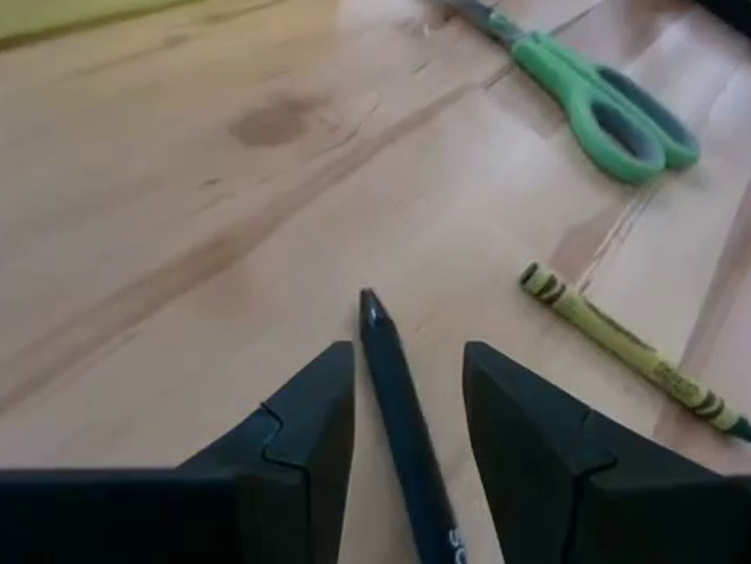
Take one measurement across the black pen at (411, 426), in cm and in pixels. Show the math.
Real size: about 1.0 cm
Edges: (388, 434), (426, 422)
Size in the image = sqrt((426 - 388)^2 + (434 - 422)^2) = 40 px
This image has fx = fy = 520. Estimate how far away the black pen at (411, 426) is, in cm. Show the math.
Distance = focal length * real size / size in the image = 520 * 1.0 / 40 = 13.0 cm
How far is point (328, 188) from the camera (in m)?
0.173
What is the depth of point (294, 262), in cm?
15.2
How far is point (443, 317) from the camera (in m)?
0.160
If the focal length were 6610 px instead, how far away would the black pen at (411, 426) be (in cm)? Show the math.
Distance = focal length * real size / size in the image = 6610 * 1.0 / 40 = 165.2 cm
